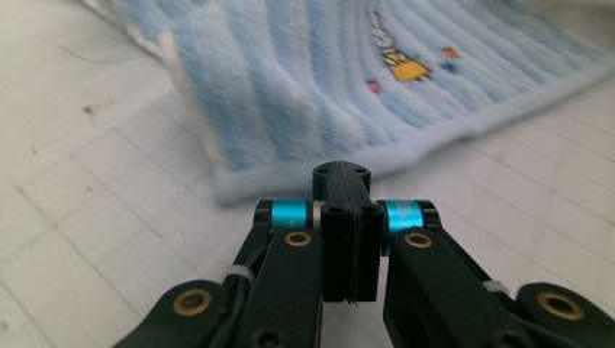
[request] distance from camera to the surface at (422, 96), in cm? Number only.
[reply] 16.5
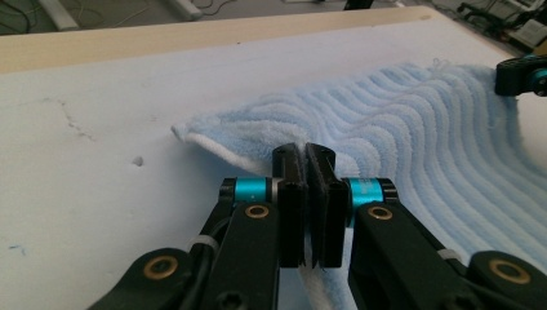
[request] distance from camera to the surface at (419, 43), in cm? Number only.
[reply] 36.4
